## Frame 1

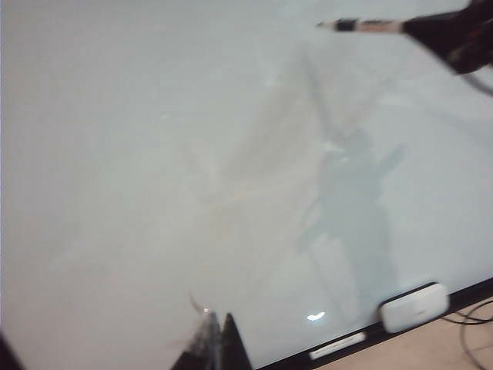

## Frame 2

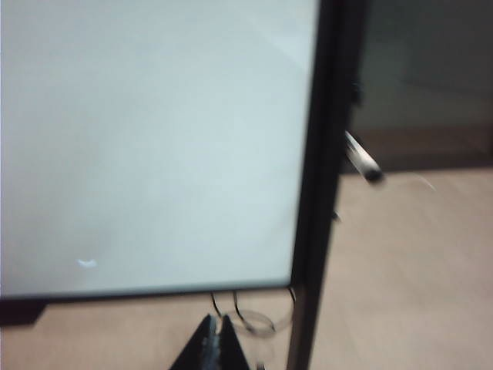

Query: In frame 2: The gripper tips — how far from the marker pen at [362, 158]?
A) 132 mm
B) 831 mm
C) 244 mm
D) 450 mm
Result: C
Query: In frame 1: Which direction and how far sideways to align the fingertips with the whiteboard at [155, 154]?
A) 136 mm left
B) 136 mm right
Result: A
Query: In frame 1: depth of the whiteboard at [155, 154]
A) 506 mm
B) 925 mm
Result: A
